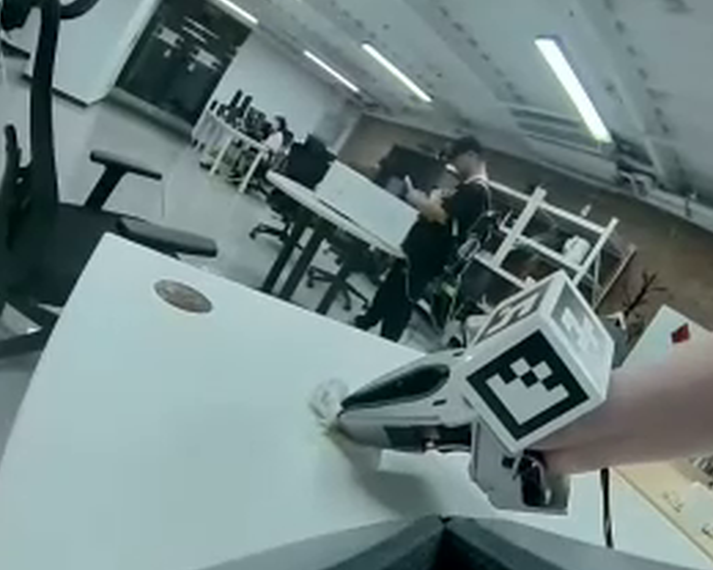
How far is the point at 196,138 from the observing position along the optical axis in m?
5.997

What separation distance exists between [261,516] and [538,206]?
440.7cm

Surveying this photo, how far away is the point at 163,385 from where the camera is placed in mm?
269

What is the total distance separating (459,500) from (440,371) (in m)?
0.121

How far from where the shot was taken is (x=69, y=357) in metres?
0.239

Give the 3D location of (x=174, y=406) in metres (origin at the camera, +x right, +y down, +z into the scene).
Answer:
(-0.118, 0.076, 0.255)

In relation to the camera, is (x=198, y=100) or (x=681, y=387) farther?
(x=198, y=100)

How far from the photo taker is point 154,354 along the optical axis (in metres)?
0.294

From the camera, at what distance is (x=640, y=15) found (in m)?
2.034

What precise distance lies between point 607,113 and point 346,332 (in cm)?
407.0

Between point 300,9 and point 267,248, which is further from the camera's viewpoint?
point 300,9

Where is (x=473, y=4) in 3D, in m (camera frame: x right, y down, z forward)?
(0.943, -2.534, 3.254)

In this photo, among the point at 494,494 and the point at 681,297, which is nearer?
the point at 494,494

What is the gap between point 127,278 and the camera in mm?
371

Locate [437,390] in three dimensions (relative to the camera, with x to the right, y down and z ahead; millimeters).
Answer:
(56, 75, 282)

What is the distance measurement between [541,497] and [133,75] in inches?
284.56

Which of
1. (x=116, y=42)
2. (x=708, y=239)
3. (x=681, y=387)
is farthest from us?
(x=116, y=42)

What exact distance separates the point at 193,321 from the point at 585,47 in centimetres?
363.7

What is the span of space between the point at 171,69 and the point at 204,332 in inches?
267.39

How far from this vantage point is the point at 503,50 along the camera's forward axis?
3.692 metres

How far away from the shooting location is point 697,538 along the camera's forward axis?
49.2 centimetres

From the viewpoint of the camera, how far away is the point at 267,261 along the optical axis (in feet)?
11.718

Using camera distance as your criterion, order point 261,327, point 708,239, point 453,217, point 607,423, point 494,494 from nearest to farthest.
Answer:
point 607,423, point 494,494, point 261,327, point 453,217, point 708,239
